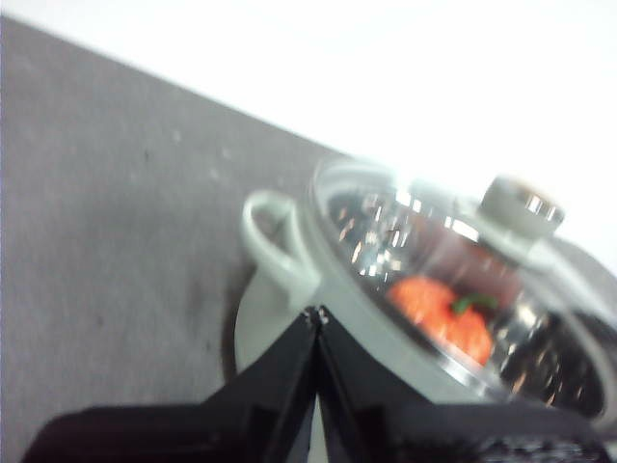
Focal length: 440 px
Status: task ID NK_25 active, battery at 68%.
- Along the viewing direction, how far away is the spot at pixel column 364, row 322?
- approx. 8.0 inches
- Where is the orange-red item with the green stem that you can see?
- In the pot, under the clear lid
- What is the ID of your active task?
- NK_25
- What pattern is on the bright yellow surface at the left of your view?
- It's plain dark grey, not yellow
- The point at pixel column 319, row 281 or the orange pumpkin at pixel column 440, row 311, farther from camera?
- the orange pumpkin
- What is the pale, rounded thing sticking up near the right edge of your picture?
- The lid's knob
